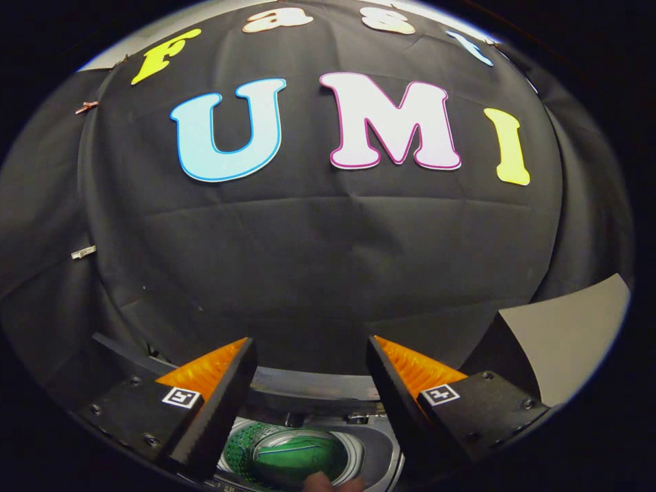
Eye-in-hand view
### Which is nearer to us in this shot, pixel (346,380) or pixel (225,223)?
Pixel (346,380).

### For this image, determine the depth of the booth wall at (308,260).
583 millimeters.

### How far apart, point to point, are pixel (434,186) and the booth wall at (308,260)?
403 millimeters.

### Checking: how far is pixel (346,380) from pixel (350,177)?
486 millimeters.

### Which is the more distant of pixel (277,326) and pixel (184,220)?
Pixel (277,326).

